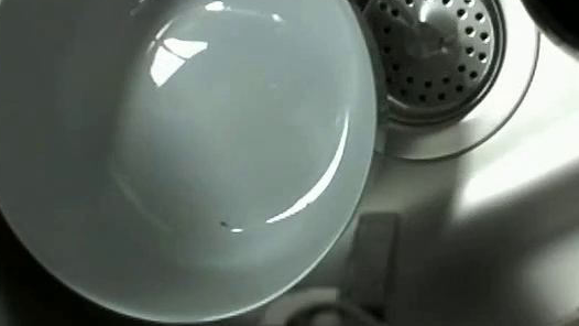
I want to know how far pixel [185, 72] is from the bowl located at [177, 104]. Report lengths in centimetres. Digits only.
1.6
What is the distance between the camera and the bowl located at [177, 104]? Report lengths in centimetres. Digits only.
41.6
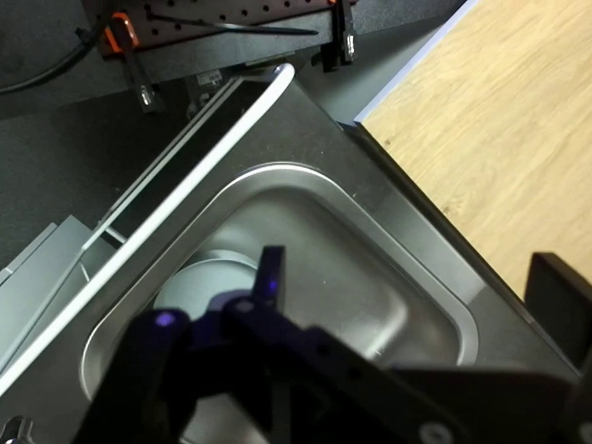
I want to know how far the basin located at [315, 240] is from pixel [279, 178]. Report lengths in centimetres. Digits only.
20.2
What is the distance between the camera and the basin located at [315, 240]? Report lengths in centimetres. Digits only.
70.4
